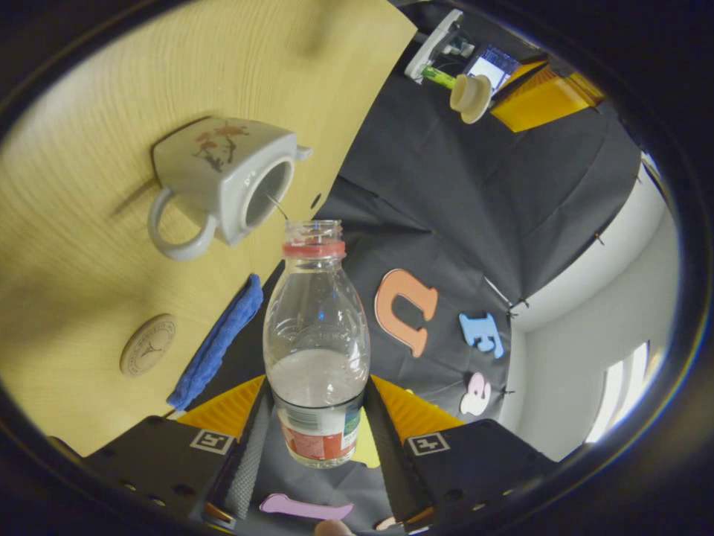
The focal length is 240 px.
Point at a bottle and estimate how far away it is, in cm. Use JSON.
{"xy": [315, 322], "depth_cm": 10.8}
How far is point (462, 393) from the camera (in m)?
0.83
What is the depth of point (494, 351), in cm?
109.4
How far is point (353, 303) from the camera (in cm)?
11.6
